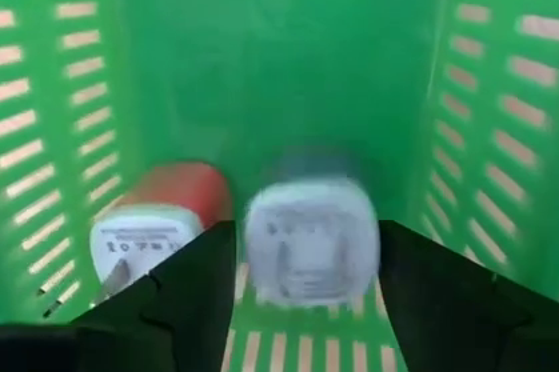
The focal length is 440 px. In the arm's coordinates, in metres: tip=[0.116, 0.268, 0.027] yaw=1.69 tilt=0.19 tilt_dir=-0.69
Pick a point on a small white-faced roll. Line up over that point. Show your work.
Small white-faced roll: at (310, 242)
Where the gripper would land: (305, 240)
Error right in the picture ≈ 0.001 m
Error up in the picture ≈ 0.003 m
Picture right, in the arm's axes = (cos(yaw), sin(yaw)) = (cos(1.69), sin(1.69)) = (-0.119, 0.993)
Picture up, in the arm's axes = (-sin(yaw), cos(yaw)) = (-0.993, -0.119)
Move = error right × picture right + error up × picture up = 0.001 × (-0.119, 0.993) + 0.003 × (-0.993, -0.119) = (-0.003, 0.001) m
Goal = tip + move = (0.116, 0.268) + (-0.003, 0.001) = (0.113, 0.269) m
Length of the move = √((-0.003)² + 0.001²) = 0.003 m
Lined up already (within 0.02 m)? 0.003 < 0.02, so yes
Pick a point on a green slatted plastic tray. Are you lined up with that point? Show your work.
Green slatted plastic tray: at (275, 42)
Where the gripper would land: (305, 240)
Error right in the picture ≈ -0.012 m
Error up in the picture ≈ 0.041 m
Picture right, in the arm's axes = (cos(yaw), sin(yaw)) = (cos(1.69), sin(1.69)) = (-0.119, 0.993)
Picture up, in the arm's axes = (-sin(yaw), cos(yaw)) = (-0.993, -0.119)
Move = error right × picture right + error up × picture up = -0.012 × (-0.119, 0.993) + 0.041 × (-0.993, -0.119) = (-0.039, -0.017) m
Goal = tip + move = (0.116, 0.268) + (-0.039, -0.017) = (0.077, 0.251) m
Length of the move = √((-0.039)² + (-0.017)²) = 0.043 m
Lined up (within 0.02 m)? 0.043 ≥ 0.02, so no
